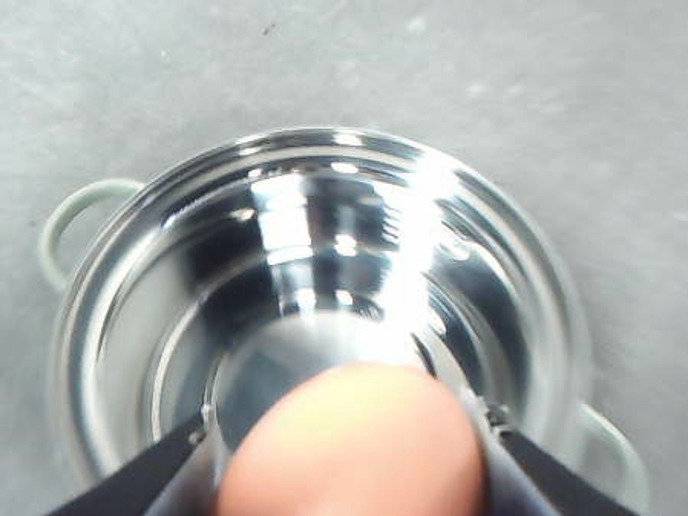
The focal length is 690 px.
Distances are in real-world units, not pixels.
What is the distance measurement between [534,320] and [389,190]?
97 mm

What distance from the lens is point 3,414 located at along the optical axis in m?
0.43

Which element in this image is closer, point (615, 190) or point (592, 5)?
point (615, 190)

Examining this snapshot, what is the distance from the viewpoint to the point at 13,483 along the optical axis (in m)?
0.41

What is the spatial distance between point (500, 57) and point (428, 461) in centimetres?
51.3

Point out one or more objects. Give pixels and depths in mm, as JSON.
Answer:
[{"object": "egg", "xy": [347, 499], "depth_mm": 92}, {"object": "open steamer", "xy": [324, 310], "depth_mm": 429}]

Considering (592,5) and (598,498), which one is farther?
(592,5)

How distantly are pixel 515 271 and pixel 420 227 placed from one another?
55mm

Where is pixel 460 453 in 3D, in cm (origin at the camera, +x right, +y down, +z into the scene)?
(1.8, 3.1, 10.7)

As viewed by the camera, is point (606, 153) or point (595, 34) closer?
point (606, 153)

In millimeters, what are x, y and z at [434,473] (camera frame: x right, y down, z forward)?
(13, 32, 100)

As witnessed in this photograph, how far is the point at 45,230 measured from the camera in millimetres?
475

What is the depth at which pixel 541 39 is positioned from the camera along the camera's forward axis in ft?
1.88

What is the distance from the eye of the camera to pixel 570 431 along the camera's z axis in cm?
28.9

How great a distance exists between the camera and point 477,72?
55.7cm

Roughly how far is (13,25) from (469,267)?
17.84 inches

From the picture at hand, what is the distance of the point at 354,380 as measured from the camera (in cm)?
11.3

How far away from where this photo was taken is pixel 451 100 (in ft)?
1.79
